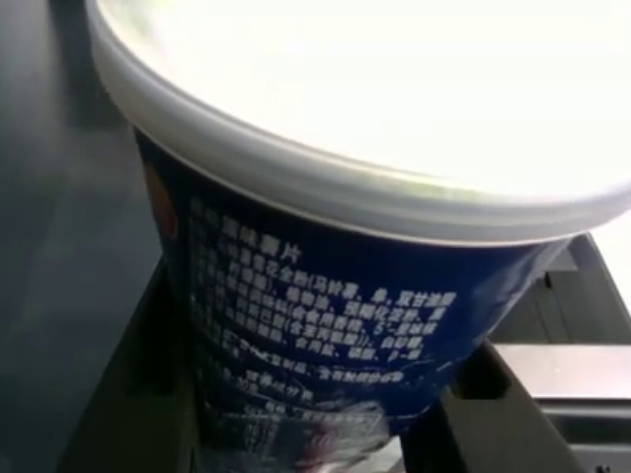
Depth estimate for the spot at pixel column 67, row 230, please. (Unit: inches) About 10.0 inches from the camera.
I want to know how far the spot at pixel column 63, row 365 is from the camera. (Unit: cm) Approximately 21.4 centimeters.
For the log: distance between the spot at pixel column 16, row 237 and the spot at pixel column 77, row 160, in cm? Close to 6.1 centimeters.
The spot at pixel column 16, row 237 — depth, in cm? It's 24.6 centimeters away.
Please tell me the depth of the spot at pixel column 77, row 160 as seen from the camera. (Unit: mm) Looks like 287 millimeters.
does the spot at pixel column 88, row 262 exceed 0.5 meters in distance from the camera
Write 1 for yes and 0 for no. 0
